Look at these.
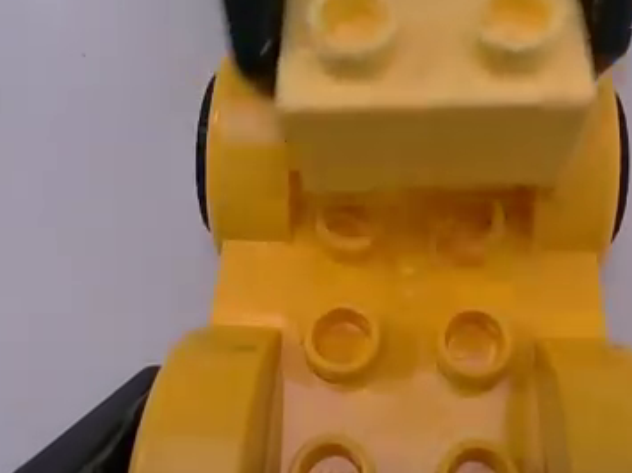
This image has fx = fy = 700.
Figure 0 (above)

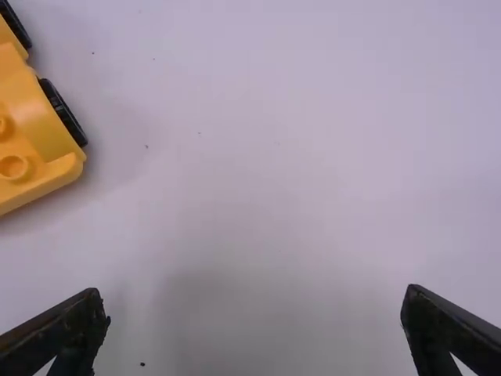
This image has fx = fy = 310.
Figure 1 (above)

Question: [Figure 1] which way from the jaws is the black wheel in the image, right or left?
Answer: Left

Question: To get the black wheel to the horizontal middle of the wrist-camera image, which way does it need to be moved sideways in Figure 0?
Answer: Left

